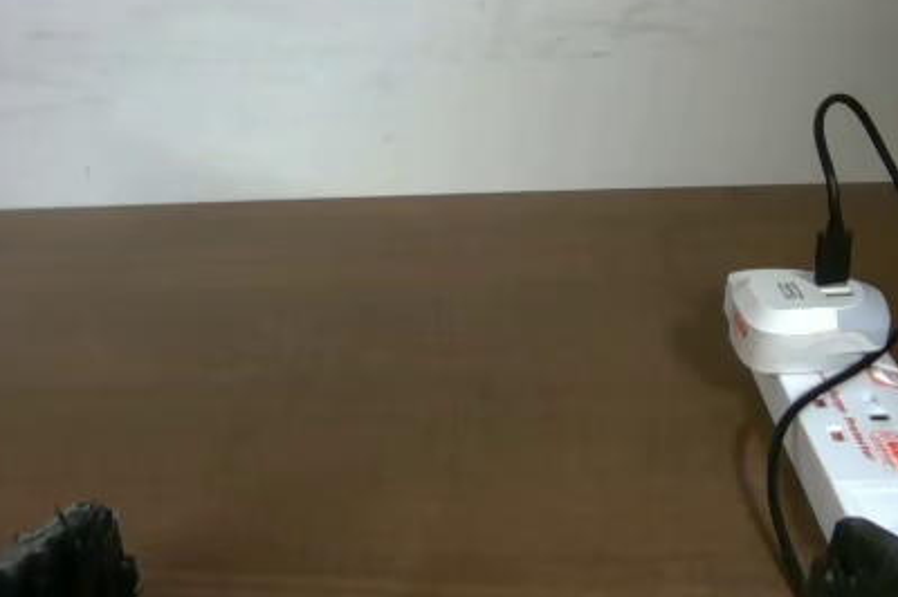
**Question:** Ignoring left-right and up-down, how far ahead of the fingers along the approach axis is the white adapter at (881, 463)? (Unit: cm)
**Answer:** Roughly 16.8 cm ahead of the tips.

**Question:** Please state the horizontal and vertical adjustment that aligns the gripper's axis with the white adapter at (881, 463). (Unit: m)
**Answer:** Shift 0.163 m to the right and 0.120 m down.

